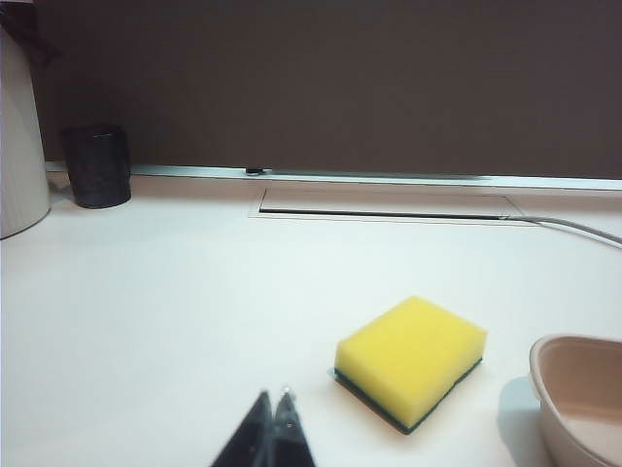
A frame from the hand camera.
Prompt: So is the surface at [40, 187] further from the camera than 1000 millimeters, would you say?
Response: nope

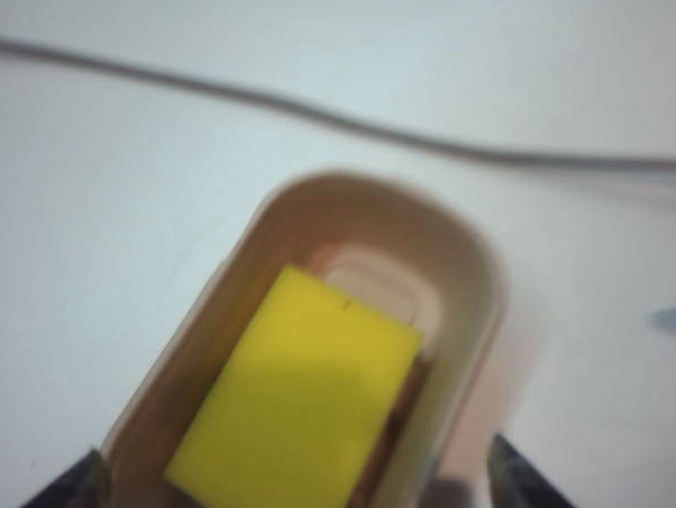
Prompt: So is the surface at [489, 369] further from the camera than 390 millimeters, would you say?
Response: nope

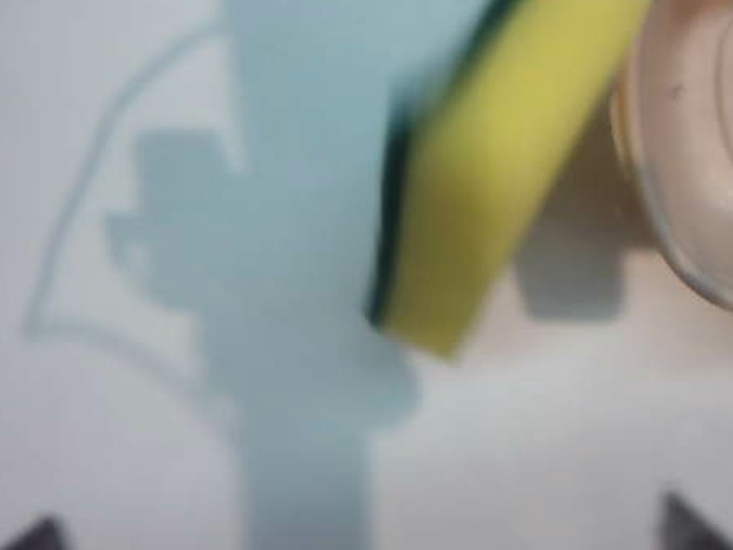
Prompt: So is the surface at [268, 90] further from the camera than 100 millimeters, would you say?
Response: yep

